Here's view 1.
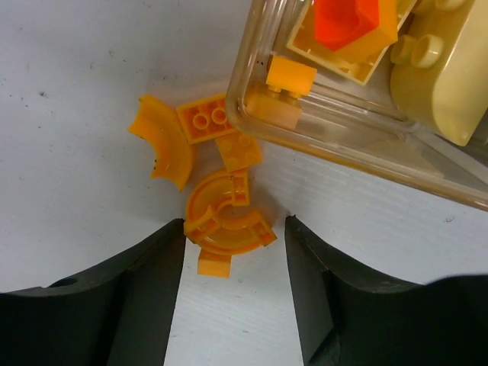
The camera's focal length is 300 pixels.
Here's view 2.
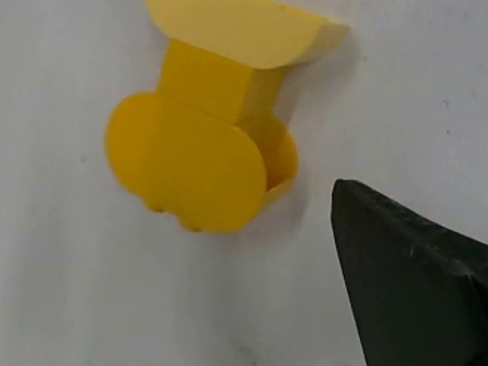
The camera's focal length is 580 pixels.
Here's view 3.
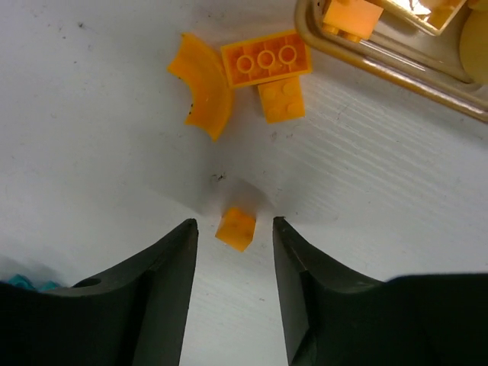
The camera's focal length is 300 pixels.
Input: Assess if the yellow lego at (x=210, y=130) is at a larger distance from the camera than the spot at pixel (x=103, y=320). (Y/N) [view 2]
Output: N
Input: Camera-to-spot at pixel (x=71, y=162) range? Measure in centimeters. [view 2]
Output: The spot at pixel (x=71, y=162) has a depth from the camera of 25.2 centimeters.
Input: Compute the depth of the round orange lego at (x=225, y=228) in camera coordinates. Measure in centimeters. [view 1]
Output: Relative to the camera, the round orange lego at (x=225, y=228) sits at a depth of 14.3 centimeters.
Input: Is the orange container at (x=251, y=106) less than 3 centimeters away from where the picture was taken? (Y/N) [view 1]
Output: N
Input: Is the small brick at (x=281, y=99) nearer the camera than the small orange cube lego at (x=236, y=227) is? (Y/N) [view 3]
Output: Y
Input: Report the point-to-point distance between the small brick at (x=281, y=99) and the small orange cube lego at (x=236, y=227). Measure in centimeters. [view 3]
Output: The direct distance between the small brick at (x=281, y=99) and the small orange cube lego at (x=236, y=227) works out to 6.6 centimeters.
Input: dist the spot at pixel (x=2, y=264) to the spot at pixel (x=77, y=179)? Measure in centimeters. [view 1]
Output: The spot at pixel (x=77, y=179) lies at a distance from the spot at pixel (x=2, y=264) of about 8.1 centimeters.
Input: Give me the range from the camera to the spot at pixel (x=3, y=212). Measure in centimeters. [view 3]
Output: From the lens, the spot at pixel (x=3, y=212) is about 18.3 centimeters away.
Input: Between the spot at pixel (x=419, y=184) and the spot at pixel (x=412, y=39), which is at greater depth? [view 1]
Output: Of the spot at pixel (x=419, y=184) and the spot at pixel (x=412, y=39), the more remote from the camera is the spot at pixel (x=412, y=39).
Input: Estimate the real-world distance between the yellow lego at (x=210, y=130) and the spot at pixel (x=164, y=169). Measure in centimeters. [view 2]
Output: As the crow flies, the yellow lego at (x=210, y=130) to the spot at pixel (x=164, y=169) is 2.3 centimeters.
